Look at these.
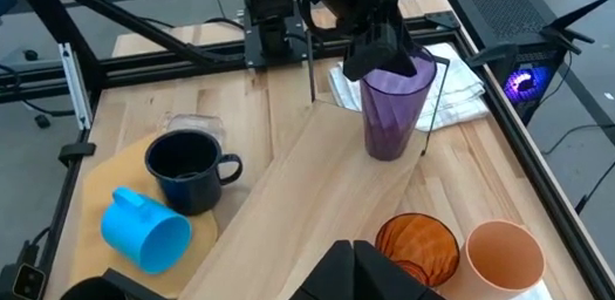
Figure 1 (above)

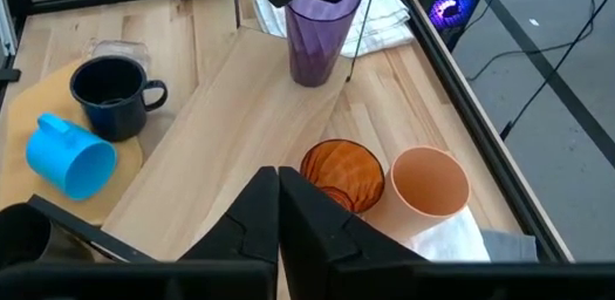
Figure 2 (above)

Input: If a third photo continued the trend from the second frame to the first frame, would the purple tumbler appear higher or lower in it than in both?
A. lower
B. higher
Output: A
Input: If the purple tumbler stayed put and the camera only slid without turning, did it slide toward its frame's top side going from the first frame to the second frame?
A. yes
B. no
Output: B
